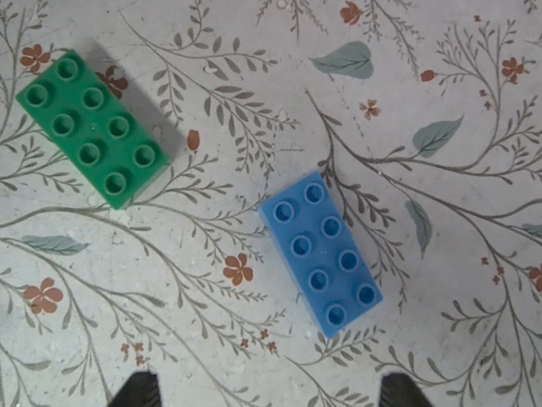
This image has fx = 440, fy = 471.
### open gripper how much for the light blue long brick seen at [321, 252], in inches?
Somewhere near 1.3 inches.

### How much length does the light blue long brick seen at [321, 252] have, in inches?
Somewhere around 2.5 inches.

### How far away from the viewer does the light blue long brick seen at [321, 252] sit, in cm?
It's 20.2 centimeters away.

